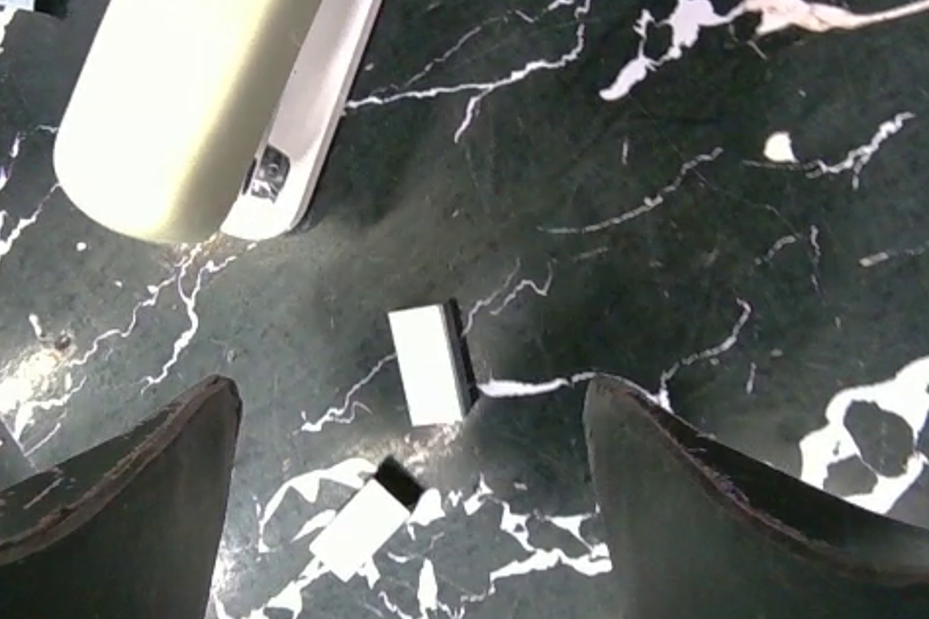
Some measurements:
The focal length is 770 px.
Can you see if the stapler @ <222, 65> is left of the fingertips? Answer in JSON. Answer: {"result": true}
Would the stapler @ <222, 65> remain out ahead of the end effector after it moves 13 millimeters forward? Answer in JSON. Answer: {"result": true}
